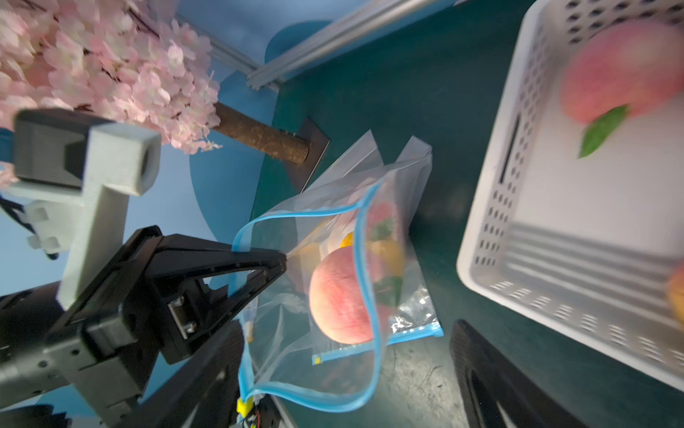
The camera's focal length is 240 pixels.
Q: How far is the spot at pixel (x=479, y=369) from where the picture was taken?
A: 2.9 in
Q: what is distance between the spot at pixel (x=580, y=42) and the spot at pixel (x=155, y=24)
A: 21.2 in
Q: Find the depth of the spot at pixel (x=597, y=182).
A: 8.8 in
Q: Give the depth of the spot at pixel (x=581, y=325) relative to the camera.
A: 6.8 in
Q: Which object has the greater depth, the spot at pixel (x=150, y=405) or the spot at pixel (x=155, y=24)?
A: the spot at pixel (x=155, y=24)
Q: The spot at pixel (x=339, y=61) or the spot at pixel (x=580, y=42), which one's closer?
A: the spot at pixel (x=580, y=42)
Q: What distance separates the spot at pixel (x=581, y=325) from the spot at pixel (x=597, y=182)?
A: 5.1 in
